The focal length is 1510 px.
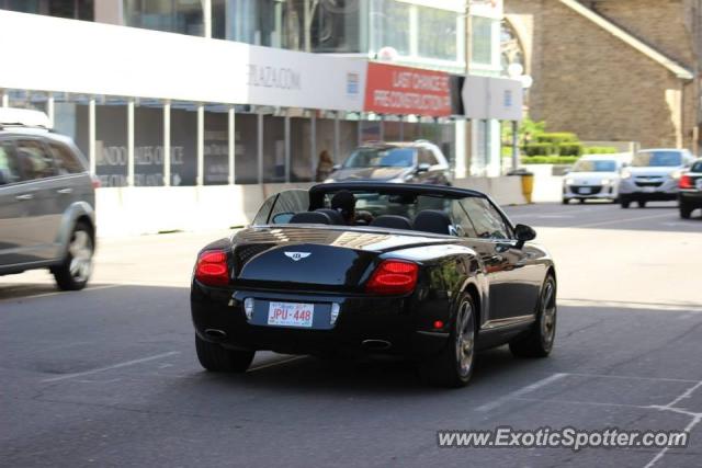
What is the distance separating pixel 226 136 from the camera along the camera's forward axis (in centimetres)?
3744

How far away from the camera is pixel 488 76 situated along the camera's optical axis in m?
59.5

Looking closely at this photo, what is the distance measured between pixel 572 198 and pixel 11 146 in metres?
34.3

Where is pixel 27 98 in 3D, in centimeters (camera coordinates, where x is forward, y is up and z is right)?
(2942, 265, -630)

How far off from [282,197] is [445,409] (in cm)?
265

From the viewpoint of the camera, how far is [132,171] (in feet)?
107

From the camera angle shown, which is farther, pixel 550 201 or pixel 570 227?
pixel 550 201

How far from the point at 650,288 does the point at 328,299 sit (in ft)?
30.8

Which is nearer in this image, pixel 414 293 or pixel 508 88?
pixel 414 293

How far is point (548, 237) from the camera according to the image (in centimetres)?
2823

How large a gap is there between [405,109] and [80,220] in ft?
99.1

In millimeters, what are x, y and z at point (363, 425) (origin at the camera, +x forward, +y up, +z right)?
(8391, -1067, 70)

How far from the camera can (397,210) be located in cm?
1082

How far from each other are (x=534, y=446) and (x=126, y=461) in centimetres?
213

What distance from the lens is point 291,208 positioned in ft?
36.2

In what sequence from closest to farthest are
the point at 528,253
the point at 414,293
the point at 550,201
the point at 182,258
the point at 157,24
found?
1. the point at 414,293
2. the point at 528,253
3. the point at 182,258
4. the point at 157,24
5. the point at 550,201

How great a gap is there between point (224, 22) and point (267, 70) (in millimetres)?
5140

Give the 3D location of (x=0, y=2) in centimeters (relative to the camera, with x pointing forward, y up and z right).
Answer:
(3819, 586, -887)

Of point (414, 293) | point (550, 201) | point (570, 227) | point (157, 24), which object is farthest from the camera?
point (550, 201)

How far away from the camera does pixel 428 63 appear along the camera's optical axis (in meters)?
56.3

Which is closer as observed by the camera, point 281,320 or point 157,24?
point 281,320

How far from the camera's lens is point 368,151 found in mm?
33625

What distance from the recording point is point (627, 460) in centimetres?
756
